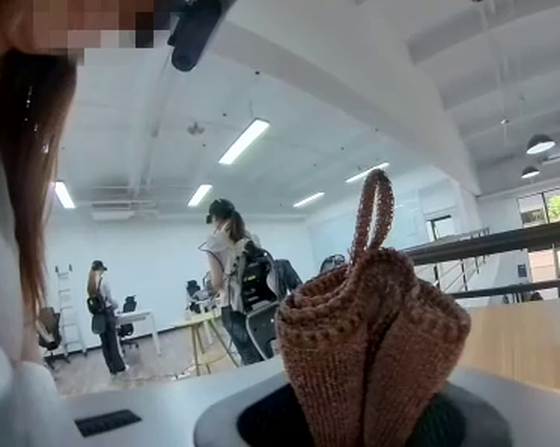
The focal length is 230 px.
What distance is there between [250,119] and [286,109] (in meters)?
0.70

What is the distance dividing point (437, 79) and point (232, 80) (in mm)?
3430

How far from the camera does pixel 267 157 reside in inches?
225.81

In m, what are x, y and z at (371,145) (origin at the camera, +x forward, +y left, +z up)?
(5.409, -2.237, 2.073)

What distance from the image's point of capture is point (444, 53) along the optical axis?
2.48 metres

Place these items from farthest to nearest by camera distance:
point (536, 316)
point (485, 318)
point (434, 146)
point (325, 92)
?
point (434, 146) > point (325, 92) > point (485, 318) > point (536, 316)

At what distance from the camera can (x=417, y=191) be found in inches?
225.19

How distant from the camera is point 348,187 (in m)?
6.57

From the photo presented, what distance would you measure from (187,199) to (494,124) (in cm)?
825.6

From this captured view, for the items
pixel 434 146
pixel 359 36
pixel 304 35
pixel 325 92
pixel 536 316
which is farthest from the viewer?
pixel 434 146

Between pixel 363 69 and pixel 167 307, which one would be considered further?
pixel 167 307

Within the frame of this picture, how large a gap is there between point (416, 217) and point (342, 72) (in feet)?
17.93

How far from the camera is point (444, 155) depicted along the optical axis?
301.8 cm

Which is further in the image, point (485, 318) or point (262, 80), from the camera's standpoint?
point (262, 80)

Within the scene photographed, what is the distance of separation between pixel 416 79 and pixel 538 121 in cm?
431.8

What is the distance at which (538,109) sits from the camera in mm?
2725

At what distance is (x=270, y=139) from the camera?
4.95 m

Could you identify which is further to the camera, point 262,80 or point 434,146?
point 262,80

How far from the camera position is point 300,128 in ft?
15.24

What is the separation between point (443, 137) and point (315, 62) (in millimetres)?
3154

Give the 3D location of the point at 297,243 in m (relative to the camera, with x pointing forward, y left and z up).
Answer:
(7.647, -0.558, -0.650)

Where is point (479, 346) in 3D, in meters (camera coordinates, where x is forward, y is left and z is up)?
(0.385, -0.491, -0.325)

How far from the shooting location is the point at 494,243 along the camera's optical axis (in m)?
0.63
